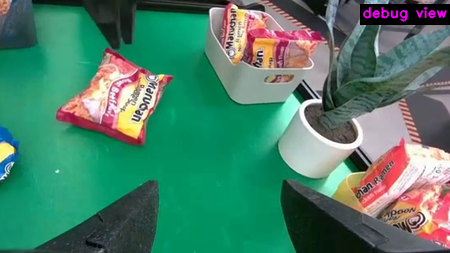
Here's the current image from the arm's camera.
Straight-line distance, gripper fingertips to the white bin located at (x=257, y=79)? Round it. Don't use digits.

Thirty-five centimetres

